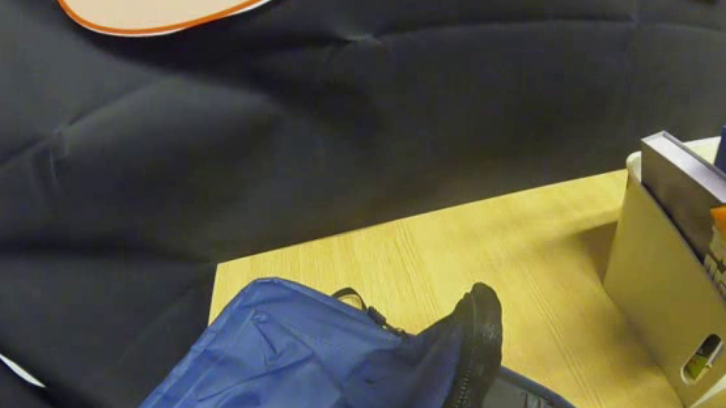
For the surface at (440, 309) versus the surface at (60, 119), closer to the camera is the surface at (60, 119).
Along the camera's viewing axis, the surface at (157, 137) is 0.454 m out.
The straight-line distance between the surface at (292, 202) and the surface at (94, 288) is 0.349 m.
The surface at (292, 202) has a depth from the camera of 0.595 m.
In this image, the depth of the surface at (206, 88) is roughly 0.429 m.
